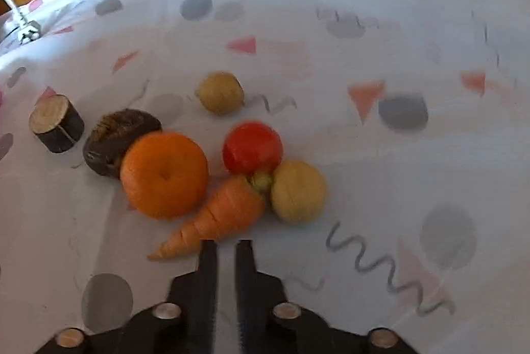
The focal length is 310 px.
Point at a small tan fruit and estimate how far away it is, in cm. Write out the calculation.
Pixel: (219, 93)
Endpoints: (208, 74), (233, 112)
Span in pixels = √((233 - 208)² + (112 - 74)²) = 45 px
Physical span ≈ 2.6 cm
Depth = focal length · physical span / span in pixels = 310 · 2.6 / 45 = 17.9 cm
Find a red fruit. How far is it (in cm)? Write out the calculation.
Pixel: (253, 146)
Endpoints: (222, 148), (282, 148)
Span in pixels = 282 - 222 = 60 px
Physical span ≈ 2.7 cm
Depth = focal length · physical span / span in pixels = 310 · 2.7 / 60 = 13.9 cm
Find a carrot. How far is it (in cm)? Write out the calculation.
Pixel: (236, 204)
Endpoints: (185, 255), (267, 175)
Span in pixels = √((267 - 185)² + (255 - 175)²) = 115 px
Physical span ≈ 5.2 cm
Depth = focal length · physical span / span in pixels = 310 · 5.2 / 115 = 14.0 cm
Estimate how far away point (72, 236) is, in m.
0.160
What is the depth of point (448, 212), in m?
0.119
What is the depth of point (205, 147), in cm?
17.5
